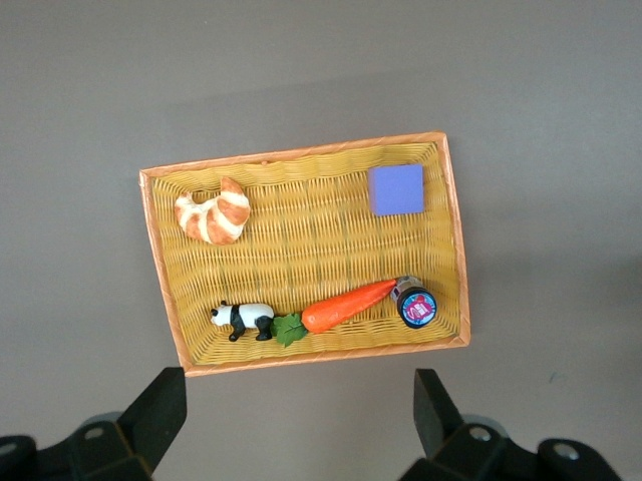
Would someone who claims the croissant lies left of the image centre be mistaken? no
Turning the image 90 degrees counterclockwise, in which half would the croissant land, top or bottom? bottom
